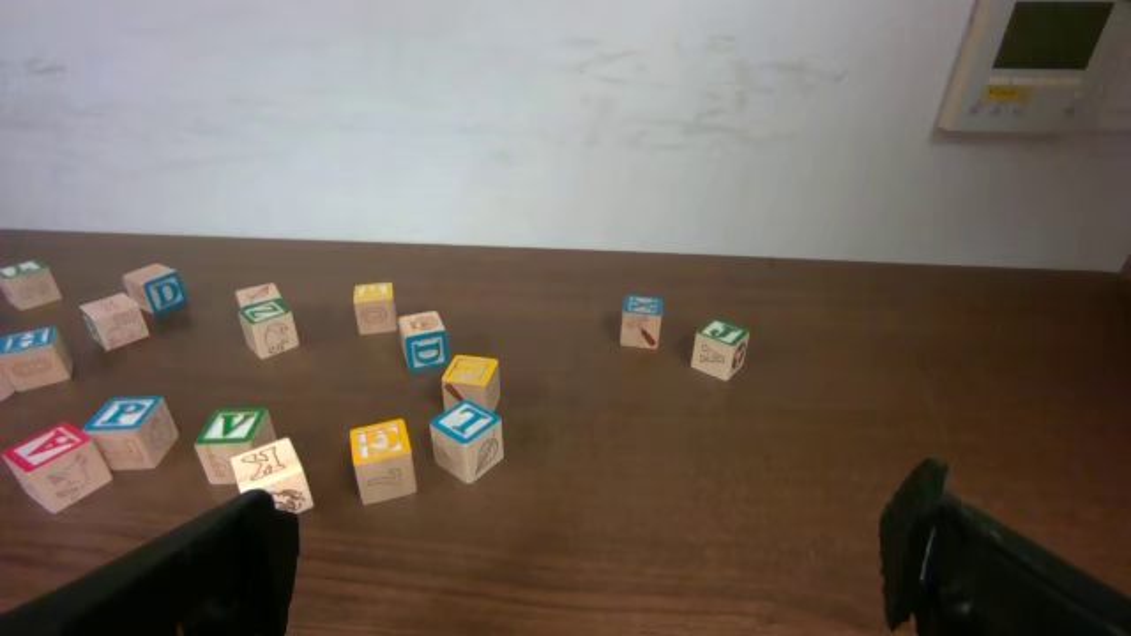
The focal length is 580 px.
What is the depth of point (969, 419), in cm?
39.2
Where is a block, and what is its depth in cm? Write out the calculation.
Position in the image: (57, 465)
Endpoints: (40, 435), (77, 501)
Apparent size = sqrt((77 - 40)**2 + (501 - 435)**2) = 76 px
Real size ~ 4.2 cm
Distance from the camera = focal length * real size / apparent size = 580 * 4.2 / 76 = 32.1 cm
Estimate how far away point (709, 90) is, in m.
0.55
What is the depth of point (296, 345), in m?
0.46
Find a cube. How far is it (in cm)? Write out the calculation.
Position in the image: (131, 430)
Endpoints: (113, 400), (157, 463)
Apparent size = sqrt((157 - 113)**2 + (463 - 400)**2) = 77 px
Real size ~ 4.7 cm
Distance from the camera = focal length * real size / apparent size = 580 * 4.7 / 77 = 35.4 cm
